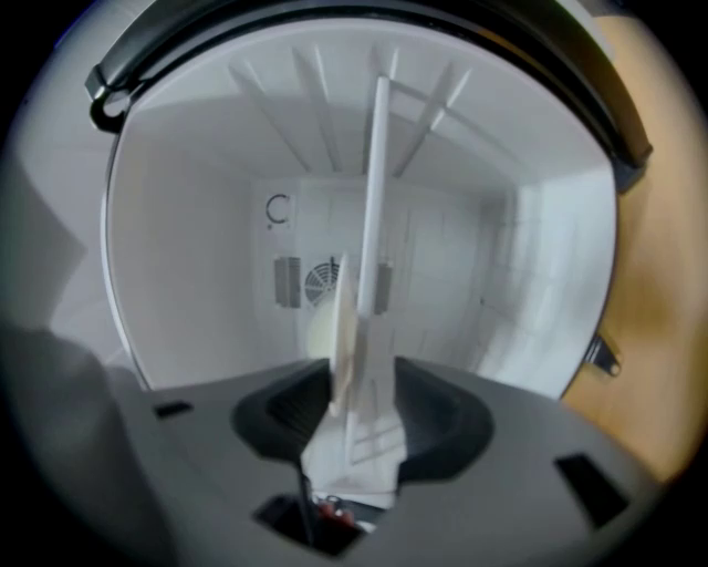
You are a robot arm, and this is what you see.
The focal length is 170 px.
> Say whether the surface at (372, 368) sits closer to the lens than the white shelf at (376, 178) does. (Y/N)
N
> depth from camera for the surface at (441, 271)
Tell me briefly.
The camera is 0.252 m from the surface at (441, 271).
> So how far away from us is the surface at (321, 176) in this picture? Tell me briefly.
Roughly 0.218 m from the viewpoint.
> Compute the depth of the surface at (486, 367) in camera coordinates. Tell me briefly.
It's roughly 0.195 m from the lens.
> What's nearer the camera in this picture, the surface at (274, 313) or the surface at (443, 214)? Tell me briefly.
The surface at (443, 214) is closer to the camera.
